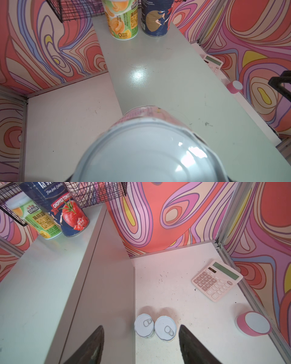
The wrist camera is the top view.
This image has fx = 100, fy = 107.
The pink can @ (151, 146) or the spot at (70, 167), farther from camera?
It's the spot at (70, 167).
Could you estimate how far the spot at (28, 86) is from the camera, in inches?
It's about 21.0 inches away.
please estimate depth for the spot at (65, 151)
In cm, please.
It's 44.7 centimetres away.
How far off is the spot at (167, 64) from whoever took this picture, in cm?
It's roughly 22.8 centimetres from the lens.
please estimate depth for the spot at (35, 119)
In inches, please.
Approximately 19.6 inches.
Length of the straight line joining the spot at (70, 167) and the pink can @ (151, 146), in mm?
Somewhere around 549 millimetres.
